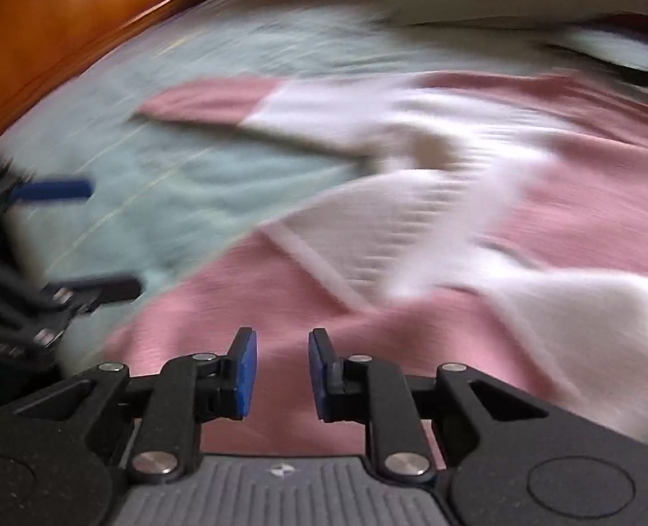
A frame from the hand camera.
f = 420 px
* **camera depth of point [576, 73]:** 41.5 centimeters
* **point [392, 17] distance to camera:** 62.2 centimeters
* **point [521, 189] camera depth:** 30.3 centimeters
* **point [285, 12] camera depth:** 78.8 centimeters
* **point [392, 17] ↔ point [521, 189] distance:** 47.6 centimeters
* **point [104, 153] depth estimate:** 53.0 centimeters
